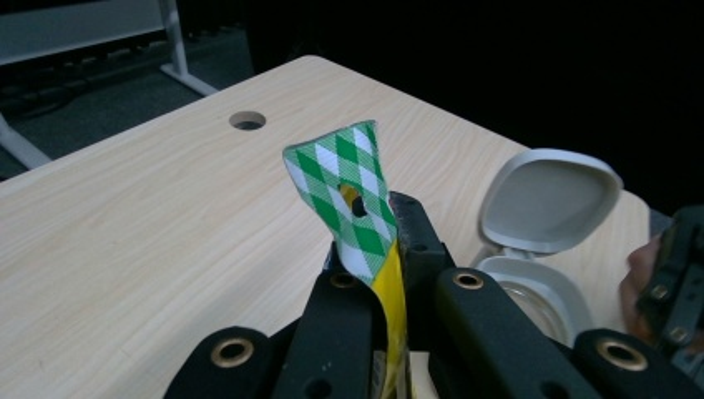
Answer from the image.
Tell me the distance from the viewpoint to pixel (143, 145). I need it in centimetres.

I'd say 43.0cm.

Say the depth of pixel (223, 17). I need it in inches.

Pixel (223, 17) sits about 88.1in away.

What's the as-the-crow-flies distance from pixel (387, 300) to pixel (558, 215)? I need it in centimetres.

Around 21.7cm, point to point.

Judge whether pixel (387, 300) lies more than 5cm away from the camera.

Yep.

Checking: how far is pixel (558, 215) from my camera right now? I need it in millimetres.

About 243mm.

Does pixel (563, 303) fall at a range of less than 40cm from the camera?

Yep.

